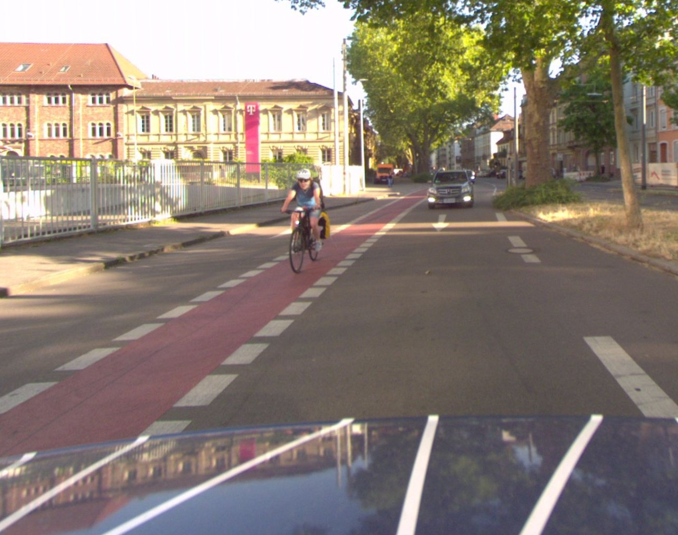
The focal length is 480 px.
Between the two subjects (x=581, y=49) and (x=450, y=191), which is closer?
(x=581, y=49)

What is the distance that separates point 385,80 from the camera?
53.9 meters

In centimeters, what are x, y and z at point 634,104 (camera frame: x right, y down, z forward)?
(3303, -1758, 4642)

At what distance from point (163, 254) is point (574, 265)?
861 cm

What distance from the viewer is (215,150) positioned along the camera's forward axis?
5646cm

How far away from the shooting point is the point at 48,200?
60.3ft

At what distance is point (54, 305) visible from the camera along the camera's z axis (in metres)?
7.91

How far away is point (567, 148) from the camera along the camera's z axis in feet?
221

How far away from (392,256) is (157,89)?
56516 millimetres

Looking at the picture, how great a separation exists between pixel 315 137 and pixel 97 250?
45.2m

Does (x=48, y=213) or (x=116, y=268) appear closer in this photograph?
(x=116, y=268)

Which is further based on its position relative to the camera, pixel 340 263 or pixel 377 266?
pixel 340 263

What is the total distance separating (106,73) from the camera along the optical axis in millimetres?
57049

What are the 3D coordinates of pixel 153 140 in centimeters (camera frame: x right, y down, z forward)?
(-1980, -1431, 5699)

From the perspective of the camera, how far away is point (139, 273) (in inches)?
389

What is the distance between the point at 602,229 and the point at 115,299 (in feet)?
29.8

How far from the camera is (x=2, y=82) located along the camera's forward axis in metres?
56.9

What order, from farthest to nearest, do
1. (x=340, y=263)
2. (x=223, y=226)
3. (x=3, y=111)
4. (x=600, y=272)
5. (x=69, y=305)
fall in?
1. (x=3, y=111)
2. (x=223, y=226)
3. (x=340, y=263)
4. (x=69, y=305)
5. (x=600, y=272)

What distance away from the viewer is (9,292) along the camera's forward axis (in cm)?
852

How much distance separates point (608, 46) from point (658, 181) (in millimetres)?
33395

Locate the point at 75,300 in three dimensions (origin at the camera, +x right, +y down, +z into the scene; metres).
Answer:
(-3.65, 0.37, 8.10)

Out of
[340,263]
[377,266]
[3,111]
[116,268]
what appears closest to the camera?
[377,266]

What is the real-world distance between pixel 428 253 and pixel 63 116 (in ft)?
196
